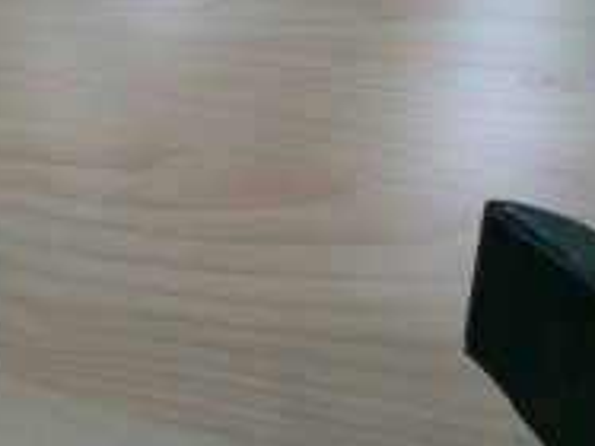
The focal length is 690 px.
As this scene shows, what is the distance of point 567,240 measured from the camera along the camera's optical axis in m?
0.090

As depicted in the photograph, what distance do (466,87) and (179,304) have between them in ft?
0.396

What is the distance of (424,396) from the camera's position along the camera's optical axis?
145 mm

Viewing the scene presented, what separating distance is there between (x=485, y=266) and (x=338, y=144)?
108 millimetres

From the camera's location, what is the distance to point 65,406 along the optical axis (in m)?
0.138

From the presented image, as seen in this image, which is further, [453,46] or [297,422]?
[453,46]

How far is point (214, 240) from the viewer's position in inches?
6.90

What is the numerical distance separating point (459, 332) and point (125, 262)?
7.9 cm

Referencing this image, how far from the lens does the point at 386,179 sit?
0.636 ft

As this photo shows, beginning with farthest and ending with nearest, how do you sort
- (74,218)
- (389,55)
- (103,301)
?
(389,55) > (74,218) > (103,301)

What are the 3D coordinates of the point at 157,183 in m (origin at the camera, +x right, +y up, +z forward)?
(-0.040, 0.011, 0.190)

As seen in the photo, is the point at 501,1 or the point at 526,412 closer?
the point at 526,412

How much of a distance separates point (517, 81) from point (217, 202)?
0.107 metres

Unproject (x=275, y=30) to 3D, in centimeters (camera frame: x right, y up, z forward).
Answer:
(-0.9, 7.1, 25.5)

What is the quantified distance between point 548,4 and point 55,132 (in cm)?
18.3

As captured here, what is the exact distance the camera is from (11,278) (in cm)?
16.3

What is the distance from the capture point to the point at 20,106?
0.715ft

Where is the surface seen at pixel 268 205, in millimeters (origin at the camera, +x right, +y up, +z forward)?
(-8, 5, 185)

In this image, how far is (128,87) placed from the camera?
0.227 meters

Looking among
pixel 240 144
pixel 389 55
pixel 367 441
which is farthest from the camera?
pixel 389 55

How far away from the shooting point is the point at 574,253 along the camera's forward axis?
3.41 inches

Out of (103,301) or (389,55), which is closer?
(103,301)

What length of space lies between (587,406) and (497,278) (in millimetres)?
21
